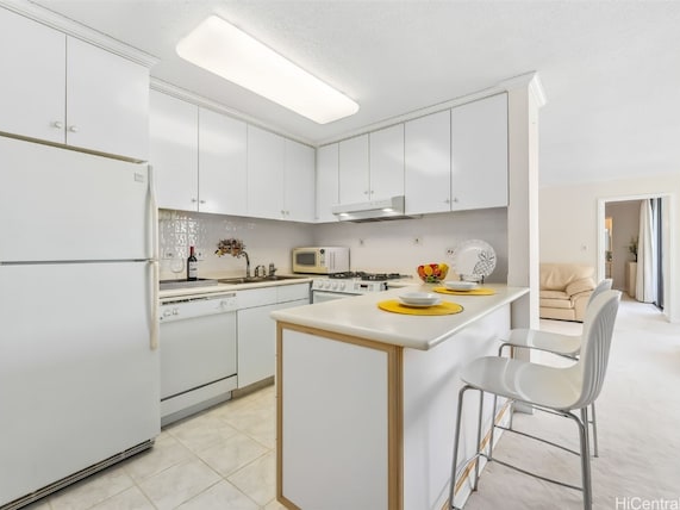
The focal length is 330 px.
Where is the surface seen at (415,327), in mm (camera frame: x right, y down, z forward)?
(249, 241, 1109)

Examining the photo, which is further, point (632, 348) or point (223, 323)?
point (632, 348)

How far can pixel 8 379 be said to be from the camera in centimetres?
138

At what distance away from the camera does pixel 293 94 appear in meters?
2.33

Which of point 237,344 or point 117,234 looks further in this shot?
point 237,344

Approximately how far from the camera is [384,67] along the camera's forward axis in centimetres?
212

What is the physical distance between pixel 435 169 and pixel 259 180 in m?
1.56

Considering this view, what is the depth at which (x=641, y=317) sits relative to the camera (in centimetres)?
548

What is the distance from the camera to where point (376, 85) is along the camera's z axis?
2353 millimetres

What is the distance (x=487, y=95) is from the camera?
8.15ft

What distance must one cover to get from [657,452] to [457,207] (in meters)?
1.88

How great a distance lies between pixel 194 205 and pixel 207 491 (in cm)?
186

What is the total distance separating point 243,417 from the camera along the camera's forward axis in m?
2.27

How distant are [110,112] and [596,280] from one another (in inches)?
270

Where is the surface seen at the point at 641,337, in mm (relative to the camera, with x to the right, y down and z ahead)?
(3822, 1053, 4288)

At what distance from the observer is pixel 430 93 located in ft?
8.23

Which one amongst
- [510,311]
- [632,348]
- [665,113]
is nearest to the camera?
[510,311]

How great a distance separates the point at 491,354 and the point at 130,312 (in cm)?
213

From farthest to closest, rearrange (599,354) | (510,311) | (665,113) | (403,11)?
1. (665,113)
2. (510,311)
3. (403,11)
4. (599,354)

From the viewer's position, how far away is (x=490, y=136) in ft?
8.16

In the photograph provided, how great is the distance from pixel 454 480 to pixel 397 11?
2.12 m

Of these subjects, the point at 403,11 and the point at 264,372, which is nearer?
the point at 403,11

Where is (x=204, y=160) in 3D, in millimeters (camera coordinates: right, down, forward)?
(-1080, -750, 2589)
